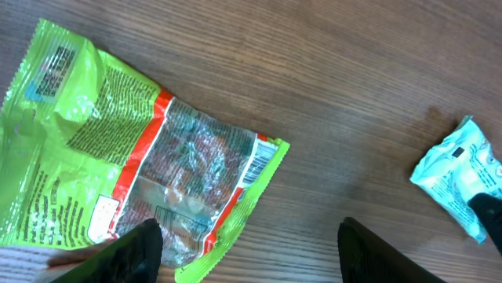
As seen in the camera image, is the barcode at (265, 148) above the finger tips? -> Yes.
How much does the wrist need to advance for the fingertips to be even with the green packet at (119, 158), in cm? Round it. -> The green packet at (119, 158) is 7 cm ahead.
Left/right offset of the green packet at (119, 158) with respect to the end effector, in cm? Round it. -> 8 cm to the left, more or less.
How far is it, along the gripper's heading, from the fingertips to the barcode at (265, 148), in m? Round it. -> 0.10 m.
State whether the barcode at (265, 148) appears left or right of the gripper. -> Right.
